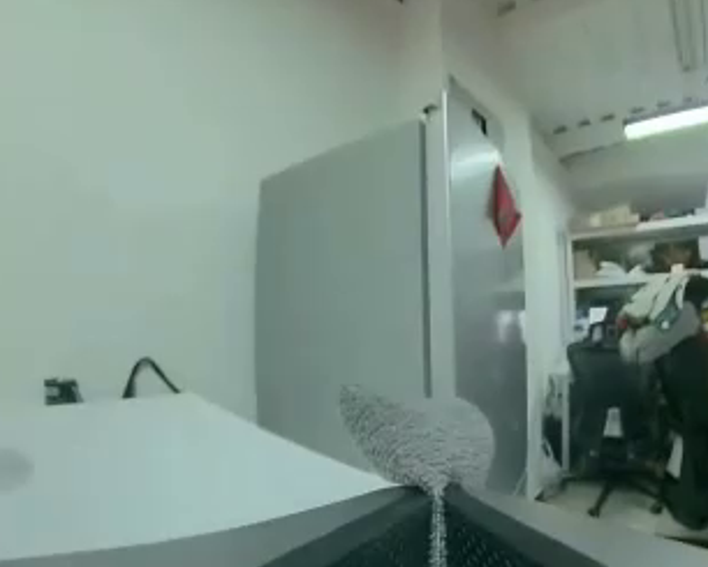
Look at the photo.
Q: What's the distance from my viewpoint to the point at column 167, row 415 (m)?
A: 0.391
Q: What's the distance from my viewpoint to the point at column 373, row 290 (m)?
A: 0.685
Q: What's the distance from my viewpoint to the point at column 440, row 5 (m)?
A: 1.467
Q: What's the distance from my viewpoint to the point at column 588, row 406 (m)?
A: 1.540
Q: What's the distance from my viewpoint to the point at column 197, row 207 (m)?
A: 1.022
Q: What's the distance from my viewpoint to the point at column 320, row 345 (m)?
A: 0.782
